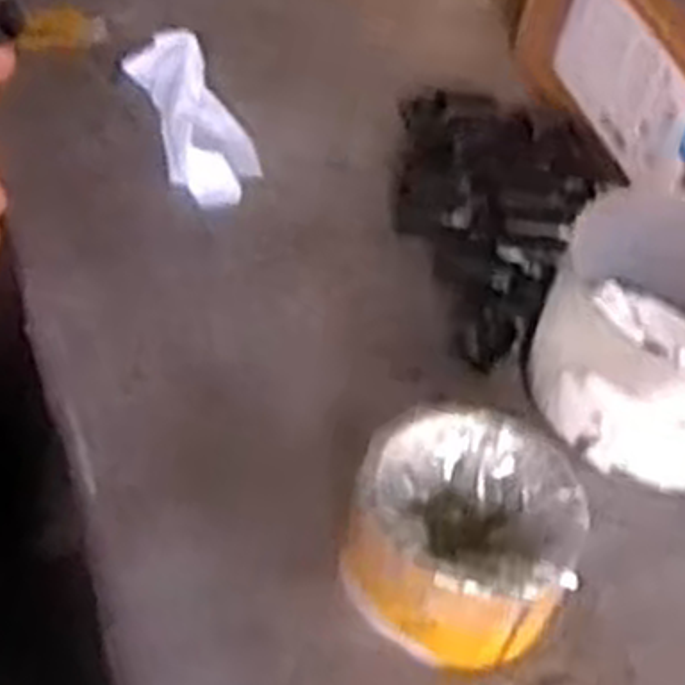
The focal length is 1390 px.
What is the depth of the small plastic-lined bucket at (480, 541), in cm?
54.2
